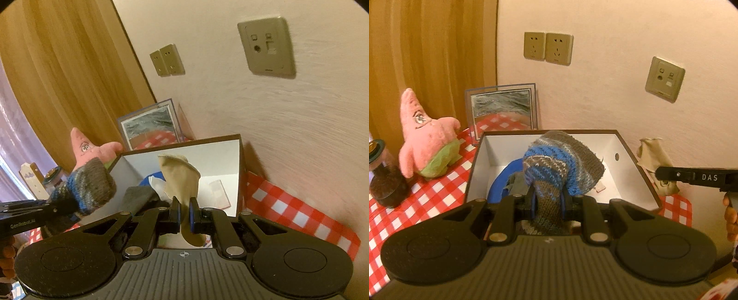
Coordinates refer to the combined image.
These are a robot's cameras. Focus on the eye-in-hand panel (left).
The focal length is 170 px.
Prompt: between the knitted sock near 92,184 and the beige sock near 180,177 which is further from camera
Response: The knitted sock.

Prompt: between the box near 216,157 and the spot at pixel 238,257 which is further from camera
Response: The box near 216,157.

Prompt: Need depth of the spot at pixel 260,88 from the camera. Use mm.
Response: Around 254 mm.

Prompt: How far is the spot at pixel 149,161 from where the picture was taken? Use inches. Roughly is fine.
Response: Around 19 in.

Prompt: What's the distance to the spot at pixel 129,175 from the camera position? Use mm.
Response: Around 508 mm.

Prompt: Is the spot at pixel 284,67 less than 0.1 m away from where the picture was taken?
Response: No.

